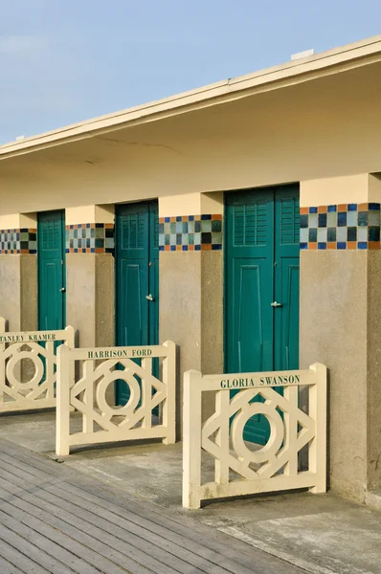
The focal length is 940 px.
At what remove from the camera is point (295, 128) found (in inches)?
285

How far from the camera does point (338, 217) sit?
278 inches

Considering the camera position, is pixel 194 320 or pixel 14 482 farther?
pixel 194 320

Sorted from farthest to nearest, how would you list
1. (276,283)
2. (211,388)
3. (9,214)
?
(9,214) > (276,283) > (211,388)

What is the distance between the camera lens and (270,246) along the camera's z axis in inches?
326

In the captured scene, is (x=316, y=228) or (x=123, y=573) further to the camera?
(x=316, y=228)

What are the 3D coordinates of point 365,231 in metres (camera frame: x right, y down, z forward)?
(1.26, -0.40, 6.79)

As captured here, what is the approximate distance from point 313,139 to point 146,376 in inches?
105

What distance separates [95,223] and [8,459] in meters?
3.52

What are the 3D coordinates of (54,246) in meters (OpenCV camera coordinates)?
(-1.77, -0.53, 12.27)

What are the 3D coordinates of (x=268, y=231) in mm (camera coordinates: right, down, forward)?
(686, -492, 8297)

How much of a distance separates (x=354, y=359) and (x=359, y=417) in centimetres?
42

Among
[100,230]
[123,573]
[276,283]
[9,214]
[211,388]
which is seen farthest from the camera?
[9,214]

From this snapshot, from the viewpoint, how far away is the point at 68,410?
8.24 meters

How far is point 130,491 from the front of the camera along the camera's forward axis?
695 centimetres

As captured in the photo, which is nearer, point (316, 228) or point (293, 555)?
point (293, 555)

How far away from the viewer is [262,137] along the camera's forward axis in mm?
7633

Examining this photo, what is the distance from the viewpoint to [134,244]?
10508 mm

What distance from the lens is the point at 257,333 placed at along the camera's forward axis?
8.45m

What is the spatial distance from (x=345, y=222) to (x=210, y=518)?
7.78 feet

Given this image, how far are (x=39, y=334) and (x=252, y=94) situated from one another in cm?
467

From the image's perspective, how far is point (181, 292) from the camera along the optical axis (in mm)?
9148

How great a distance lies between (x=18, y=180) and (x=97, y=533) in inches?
276
